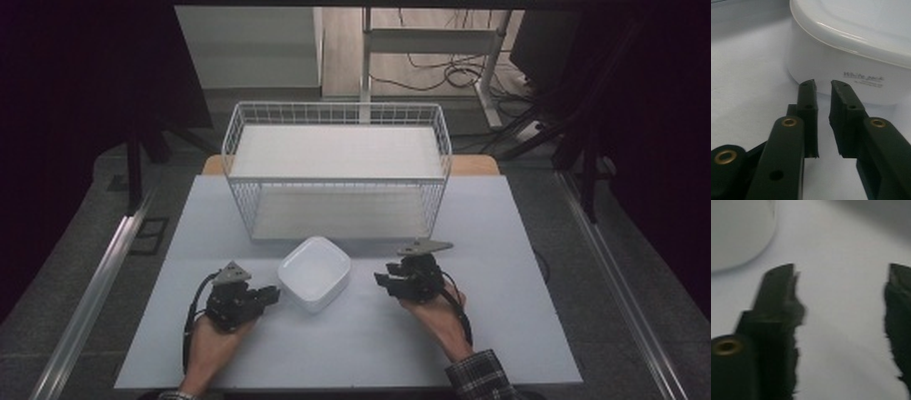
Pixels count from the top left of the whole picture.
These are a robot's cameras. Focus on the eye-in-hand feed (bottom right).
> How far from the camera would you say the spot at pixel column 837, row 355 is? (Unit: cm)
I'd say 15.1 cm.
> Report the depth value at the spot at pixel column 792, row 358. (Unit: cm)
The depth is 8.3 cm.
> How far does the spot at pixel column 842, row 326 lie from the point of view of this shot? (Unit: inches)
Close to 6.2 in.
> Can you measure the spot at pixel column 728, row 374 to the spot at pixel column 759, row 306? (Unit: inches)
About 0.9 in, straight-line.
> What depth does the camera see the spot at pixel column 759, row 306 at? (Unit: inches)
It's 3.3 in away.
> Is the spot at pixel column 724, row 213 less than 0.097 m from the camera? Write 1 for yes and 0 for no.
0
